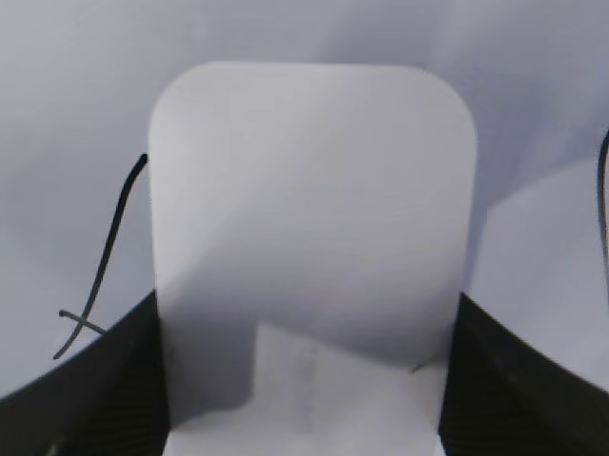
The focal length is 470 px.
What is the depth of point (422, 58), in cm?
13.4
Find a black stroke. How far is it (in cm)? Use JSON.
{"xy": [106, 256], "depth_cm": 14.9}
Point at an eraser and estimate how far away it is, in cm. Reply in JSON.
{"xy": [312, 237], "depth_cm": 8.8}
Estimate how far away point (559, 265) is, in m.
0.157
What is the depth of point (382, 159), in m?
0.084
